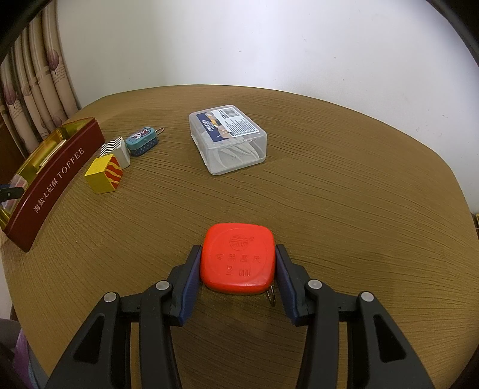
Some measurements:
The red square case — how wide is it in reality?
1.8 inches.

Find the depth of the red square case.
4.3 inches.

